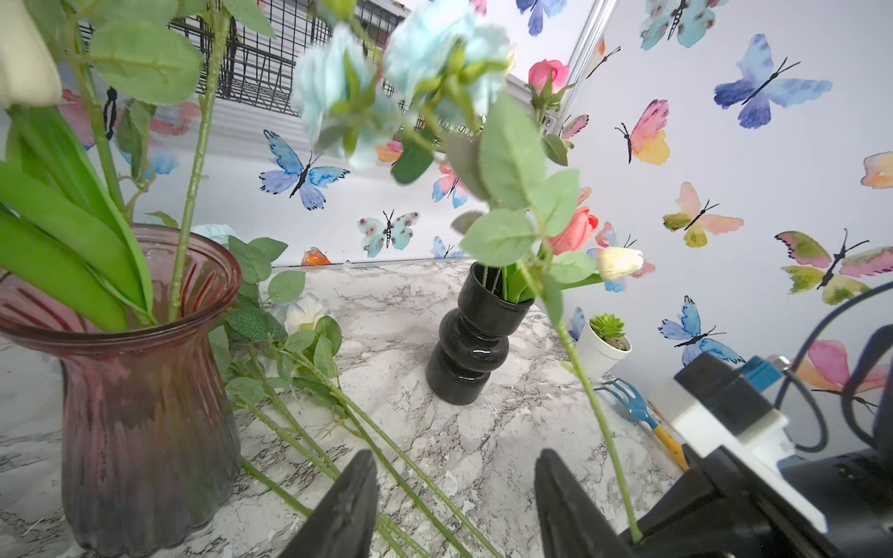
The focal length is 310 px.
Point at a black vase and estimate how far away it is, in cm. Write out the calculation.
Pixel: (479, 326)
Edges: (442, 320), (507, 356)
Size in the image = sqrt((507 - 442)^2 + (356 - 320)^2) = 74 px
True size: about 10.0 cm
Depth = focal length * true size / size in the image = 310 * 10.0 / 74 = 41.9 cm
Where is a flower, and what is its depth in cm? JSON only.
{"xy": [584, 231], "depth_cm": 25.6}
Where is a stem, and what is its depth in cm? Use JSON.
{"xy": [218, 16], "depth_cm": 19.4}
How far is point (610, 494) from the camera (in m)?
0.434
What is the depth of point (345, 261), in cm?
65.7
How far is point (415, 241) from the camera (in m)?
0.746
